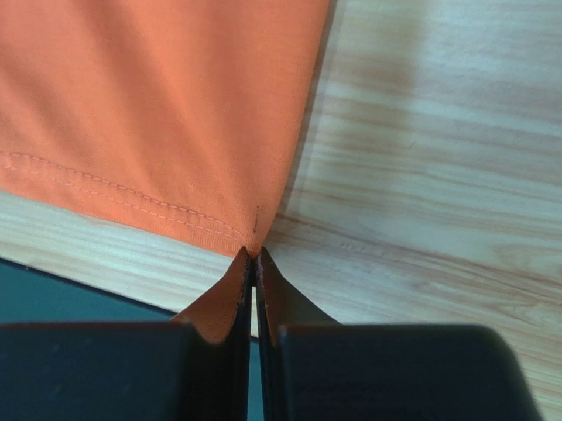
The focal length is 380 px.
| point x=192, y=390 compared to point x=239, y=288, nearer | Point x=192, y=390 |
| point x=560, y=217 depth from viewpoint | 0.12m |
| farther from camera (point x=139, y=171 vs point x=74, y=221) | Point x=74, y=221 |
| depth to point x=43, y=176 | 0.15m |
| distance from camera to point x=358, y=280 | 0.15m |
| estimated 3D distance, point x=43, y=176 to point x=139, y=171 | 0.05m |
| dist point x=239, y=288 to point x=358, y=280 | 0.06m |
